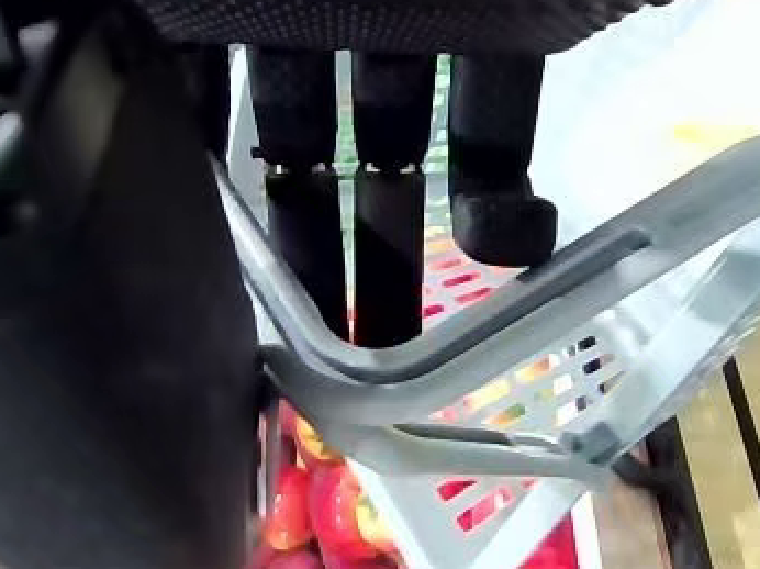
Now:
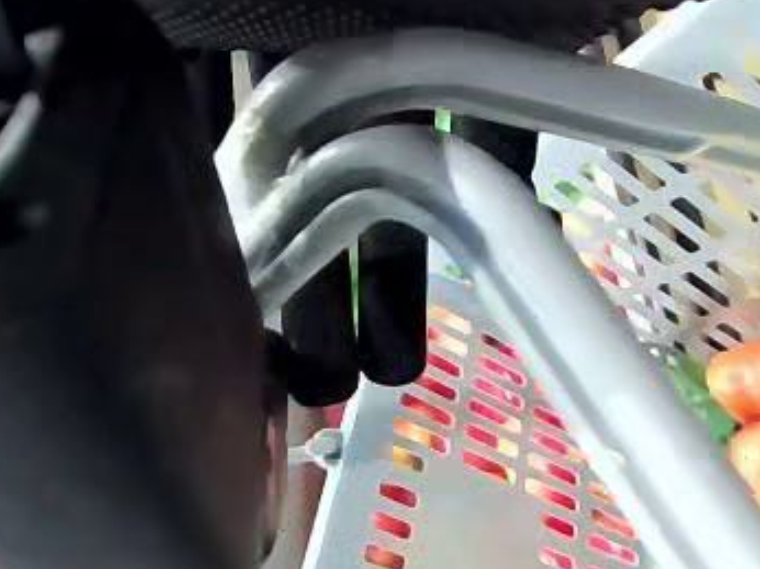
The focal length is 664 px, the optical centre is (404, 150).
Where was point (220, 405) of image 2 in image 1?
on the gripper
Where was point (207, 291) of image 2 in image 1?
on the gripper
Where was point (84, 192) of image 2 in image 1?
on the gripper
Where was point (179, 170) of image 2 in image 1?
on the gripper
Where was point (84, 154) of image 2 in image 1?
on the gripper
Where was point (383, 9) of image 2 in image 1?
on the gripper
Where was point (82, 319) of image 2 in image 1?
on the gripper
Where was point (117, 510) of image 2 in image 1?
on the gripper
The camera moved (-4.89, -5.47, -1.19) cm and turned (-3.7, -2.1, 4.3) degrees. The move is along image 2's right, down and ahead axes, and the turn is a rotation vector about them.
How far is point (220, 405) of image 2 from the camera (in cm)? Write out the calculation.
Same point in image 1: it moves with the camera, so can't triangulate
Depth: about 6.9 cm
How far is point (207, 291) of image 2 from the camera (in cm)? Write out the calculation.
Same point in image 1: it moves with the camera, so can't triangulate
Depth: about 6.4 cm
